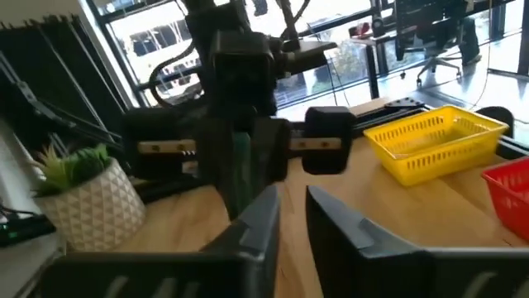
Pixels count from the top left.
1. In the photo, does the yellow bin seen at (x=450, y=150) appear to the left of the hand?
No.
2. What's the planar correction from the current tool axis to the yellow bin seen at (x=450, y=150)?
230 mm to the right, 70 mm down.
